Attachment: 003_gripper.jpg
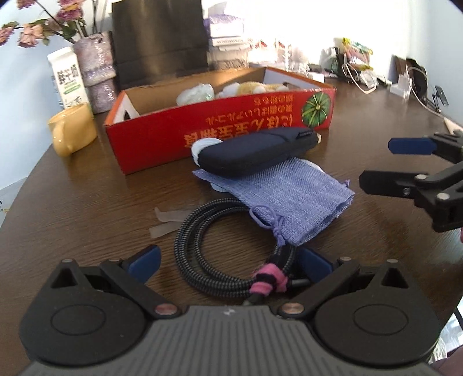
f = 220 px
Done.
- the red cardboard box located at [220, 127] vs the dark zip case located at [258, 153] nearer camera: the dark zip case
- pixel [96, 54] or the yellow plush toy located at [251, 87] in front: the yellow plush toy located at [251, 87]
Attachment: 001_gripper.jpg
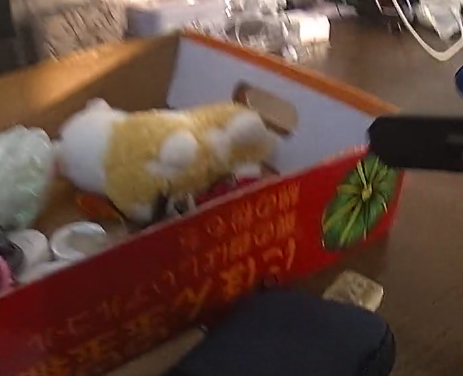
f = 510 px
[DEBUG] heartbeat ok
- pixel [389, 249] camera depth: 27.5 centimetres
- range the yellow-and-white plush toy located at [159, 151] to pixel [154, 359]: 10.4 centimetres
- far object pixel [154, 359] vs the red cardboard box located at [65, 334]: pixel [154, 359]
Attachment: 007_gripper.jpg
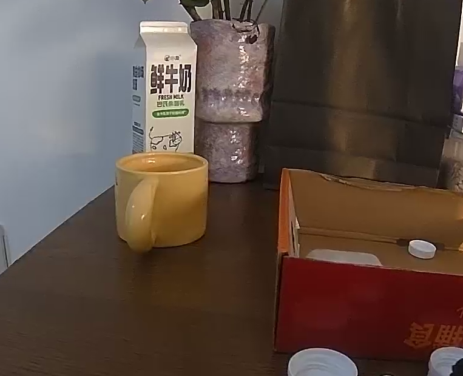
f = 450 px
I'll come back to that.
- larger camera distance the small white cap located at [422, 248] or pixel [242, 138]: pixel [242, 138]
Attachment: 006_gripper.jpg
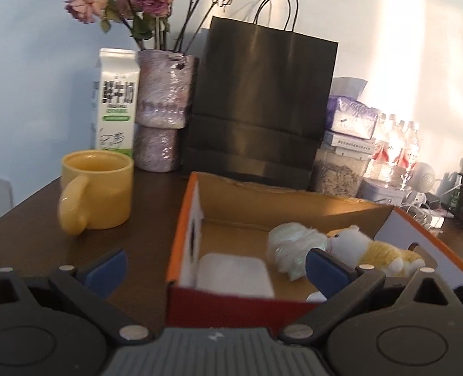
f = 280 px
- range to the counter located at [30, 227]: 28.0 centimetres
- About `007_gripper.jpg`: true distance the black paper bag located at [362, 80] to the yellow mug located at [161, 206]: 35.6 centimetres
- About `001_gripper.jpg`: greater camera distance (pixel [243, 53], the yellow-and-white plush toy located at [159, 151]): pixel [243, 53]
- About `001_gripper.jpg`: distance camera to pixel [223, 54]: 36.6 centimetres
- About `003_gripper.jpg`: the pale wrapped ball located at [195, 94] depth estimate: 33.9 centimetres
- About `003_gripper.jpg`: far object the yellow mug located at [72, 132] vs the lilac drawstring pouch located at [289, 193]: the yellow mug
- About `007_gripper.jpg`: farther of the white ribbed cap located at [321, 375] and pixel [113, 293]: pixel [113, 293]
